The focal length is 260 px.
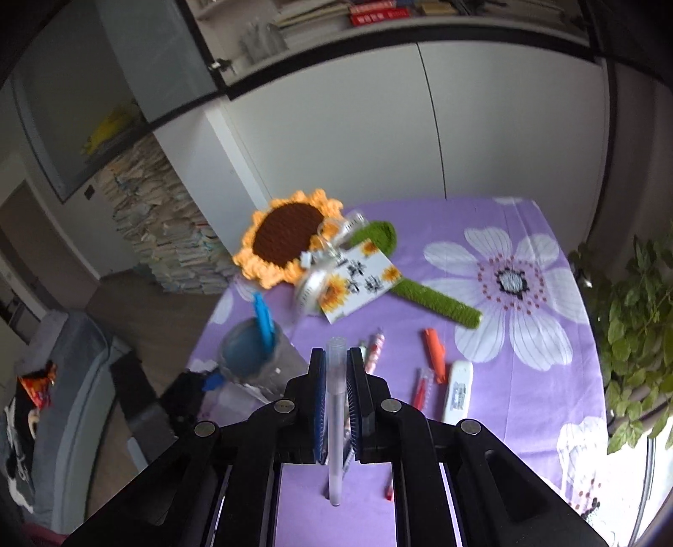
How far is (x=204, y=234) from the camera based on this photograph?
101.7 centimetres

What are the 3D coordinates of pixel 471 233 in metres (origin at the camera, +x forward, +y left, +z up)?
(0.369, -0.211, 0.065)

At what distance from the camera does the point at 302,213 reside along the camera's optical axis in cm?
40.9

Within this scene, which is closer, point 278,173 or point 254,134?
point 254,134

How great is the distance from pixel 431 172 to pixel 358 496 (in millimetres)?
676

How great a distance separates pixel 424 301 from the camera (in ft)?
0.964

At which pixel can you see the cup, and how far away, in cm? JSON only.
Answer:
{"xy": [252, 354], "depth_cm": 22.2}

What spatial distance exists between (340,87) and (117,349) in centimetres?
152.1

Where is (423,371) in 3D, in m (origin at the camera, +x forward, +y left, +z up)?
(0.251, -0.092, -0.103)

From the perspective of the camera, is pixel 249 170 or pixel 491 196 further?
pixel 249 170

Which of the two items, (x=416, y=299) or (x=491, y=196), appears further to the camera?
(x=491, y=196)

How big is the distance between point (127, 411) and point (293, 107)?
0.668m

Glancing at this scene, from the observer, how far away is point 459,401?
202 mm

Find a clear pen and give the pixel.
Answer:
(336, 443)

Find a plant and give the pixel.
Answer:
[633, 295]

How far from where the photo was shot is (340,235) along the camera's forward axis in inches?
14.91

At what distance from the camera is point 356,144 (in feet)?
1.962

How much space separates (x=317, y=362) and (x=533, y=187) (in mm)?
749

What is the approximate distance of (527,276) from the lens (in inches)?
11.11

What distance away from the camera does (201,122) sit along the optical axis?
542mm
